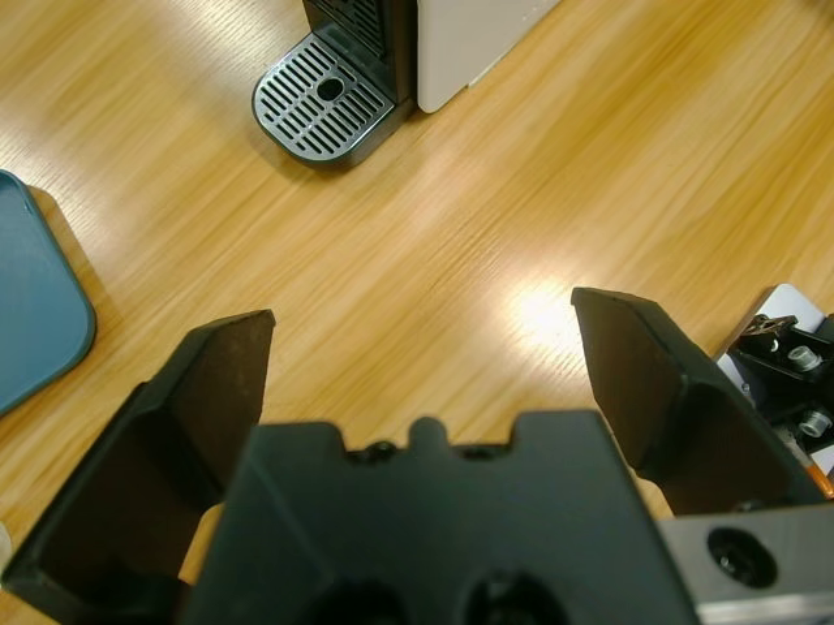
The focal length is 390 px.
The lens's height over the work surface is 0.27 m.
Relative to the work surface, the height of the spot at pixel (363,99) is 0.03 m.
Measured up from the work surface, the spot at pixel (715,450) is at 0.20 m.
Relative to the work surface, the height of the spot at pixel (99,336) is 0.00 m.
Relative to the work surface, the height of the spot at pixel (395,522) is 0.23 m.
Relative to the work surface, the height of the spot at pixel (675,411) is 0.20 m.
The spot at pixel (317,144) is 0.03 m above the work surface.
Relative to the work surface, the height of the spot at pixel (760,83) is 0.00 m.
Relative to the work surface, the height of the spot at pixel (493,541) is 0.23 m.
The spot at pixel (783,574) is 0.23 m above the work surface.
